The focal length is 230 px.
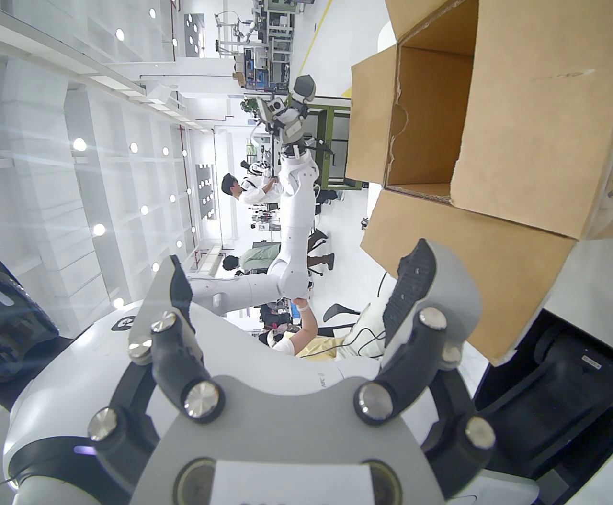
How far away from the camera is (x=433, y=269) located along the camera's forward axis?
0.264 ft

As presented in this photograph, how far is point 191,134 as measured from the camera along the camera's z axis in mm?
6507

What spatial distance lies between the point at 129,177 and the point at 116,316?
19.436ft

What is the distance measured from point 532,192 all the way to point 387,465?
0.774ft

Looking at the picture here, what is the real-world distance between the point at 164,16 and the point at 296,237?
755.4cm

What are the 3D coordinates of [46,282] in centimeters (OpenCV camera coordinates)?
(-418.7, 63.0, 357.5)

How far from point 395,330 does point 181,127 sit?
816.0cm

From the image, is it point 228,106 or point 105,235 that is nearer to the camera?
point 105,235

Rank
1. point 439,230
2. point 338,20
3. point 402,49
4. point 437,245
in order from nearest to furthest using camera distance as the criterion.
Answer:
1. point 437,245
2. point 439,230
3. point 402,49
4. point 338,20

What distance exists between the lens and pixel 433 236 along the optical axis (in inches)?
11.16

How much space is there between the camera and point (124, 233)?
4.79 meters

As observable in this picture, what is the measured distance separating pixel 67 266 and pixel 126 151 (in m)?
2.63

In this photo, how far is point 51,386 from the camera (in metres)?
0.24

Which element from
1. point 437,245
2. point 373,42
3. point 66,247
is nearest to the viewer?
point 437,245

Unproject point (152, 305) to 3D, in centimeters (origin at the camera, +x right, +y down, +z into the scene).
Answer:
(-5.6, 2.4, 8.8)

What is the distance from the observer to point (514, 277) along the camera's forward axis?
184mm

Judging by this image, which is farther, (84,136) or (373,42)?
(84,136)

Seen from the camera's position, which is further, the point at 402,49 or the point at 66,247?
the point at 66,247

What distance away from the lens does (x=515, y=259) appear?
186mm

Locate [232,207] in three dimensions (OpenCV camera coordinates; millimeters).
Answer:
(-1807, -1044, 6412)

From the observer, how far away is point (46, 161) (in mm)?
3435

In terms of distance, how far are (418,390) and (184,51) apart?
7931 millimetres

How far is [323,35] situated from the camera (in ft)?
10.45
